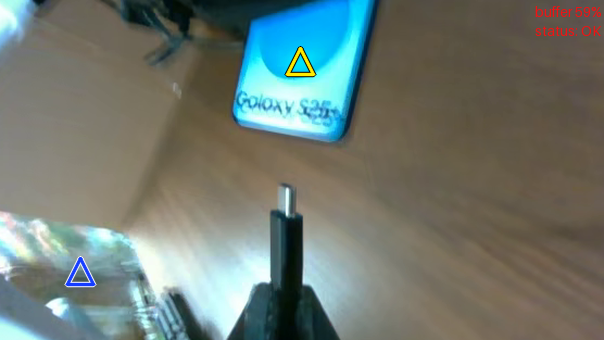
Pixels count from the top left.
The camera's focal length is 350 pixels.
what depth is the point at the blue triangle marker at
2449 mm or so.
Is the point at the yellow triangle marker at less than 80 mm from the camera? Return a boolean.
false
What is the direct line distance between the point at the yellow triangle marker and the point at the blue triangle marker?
Best guess: 2869 mm.
